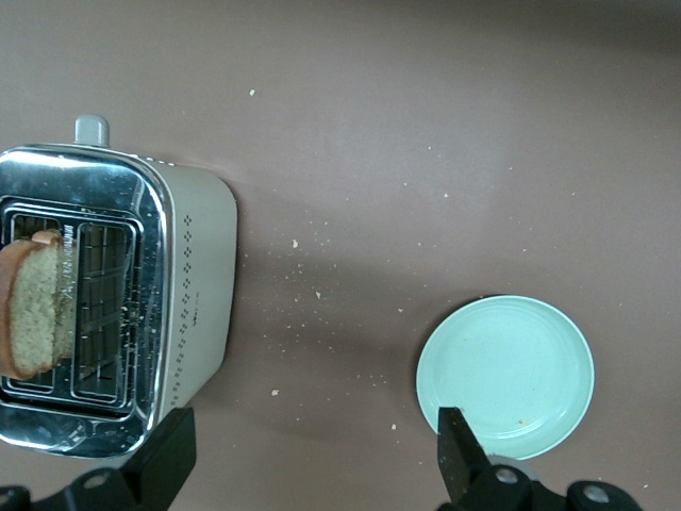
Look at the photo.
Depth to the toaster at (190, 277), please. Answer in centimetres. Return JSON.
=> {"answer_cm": 35.1}
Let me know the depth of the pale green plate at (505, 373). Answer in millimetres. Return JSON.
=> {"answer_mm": 483}
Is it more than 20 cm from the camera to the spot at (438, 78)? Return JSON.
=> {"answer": true}
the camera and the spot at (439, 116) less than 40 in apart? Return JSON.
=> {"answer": true}
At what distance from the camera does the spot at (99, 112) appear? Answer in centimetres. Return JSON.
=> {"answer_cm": 47.4}
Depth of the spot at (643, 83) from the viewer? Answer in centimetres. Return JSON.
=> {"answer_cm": 44.0}
